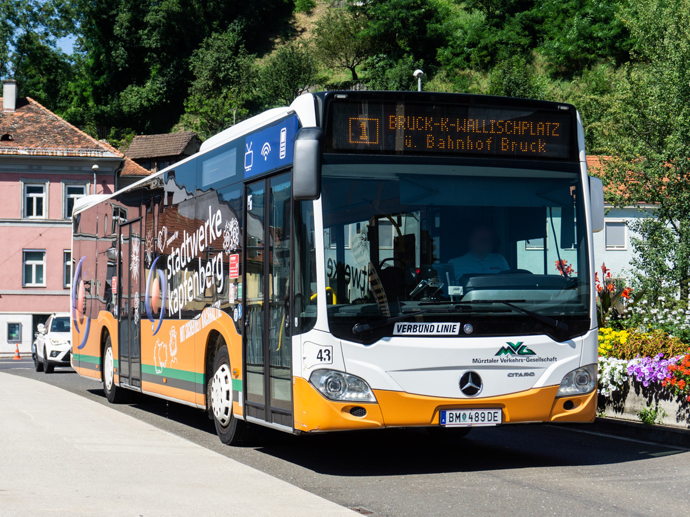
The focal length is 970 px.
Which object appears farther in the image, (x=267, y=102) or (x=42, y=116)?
(x=267, y=102)

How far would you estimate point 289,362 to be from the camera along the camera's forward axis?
817 cm

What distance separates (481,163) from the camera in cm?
829

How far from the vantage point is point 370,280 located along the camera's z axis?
7.76 m

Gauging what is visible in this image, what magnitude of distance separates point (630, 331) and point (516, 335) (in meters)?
4.60

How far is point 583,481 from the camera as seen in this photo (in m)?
7.87

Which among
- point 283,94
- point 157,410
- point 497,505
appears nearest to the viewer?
point 497,505

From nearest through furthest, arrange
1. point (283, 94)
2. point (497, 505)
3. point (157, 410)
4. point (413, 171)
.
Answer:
1. point (497, 505)
2. point (413, 171)
3. point (157, 410)
4. point (283, 94)

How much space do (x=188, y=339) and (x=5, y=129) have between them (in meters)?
43.7

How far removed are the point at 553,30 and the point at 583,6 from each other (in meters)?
3.46

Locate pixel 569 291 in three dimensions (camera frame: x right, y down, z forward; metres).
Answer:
(1.91, 0.28, 8.21)

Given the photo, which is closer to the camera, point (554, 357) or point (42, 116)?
point (554, 357)

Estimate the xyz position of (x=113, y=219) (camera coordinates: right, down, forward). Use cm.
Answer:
(-361, -62, 1516)

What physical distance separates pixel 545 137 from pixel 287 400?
10.6 ft

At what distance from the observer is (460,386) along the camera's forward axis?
7.92 meters

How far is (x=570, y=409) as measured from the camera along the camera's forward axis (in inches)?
325

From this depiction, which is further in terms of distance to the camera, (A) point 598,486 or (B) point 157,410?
(B) point 157,410

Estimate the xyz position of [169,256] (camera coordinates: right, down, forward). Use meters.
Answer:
(-2.20, -0.03, 12.16)

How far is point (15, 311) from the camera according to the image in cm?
4869

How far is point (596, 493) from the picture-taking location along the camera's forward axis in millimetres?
7277

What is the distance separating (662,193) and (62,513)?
29.0 metres

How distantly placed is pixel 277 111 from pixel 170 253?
3.79m

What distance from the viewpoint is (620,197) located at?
33.7m
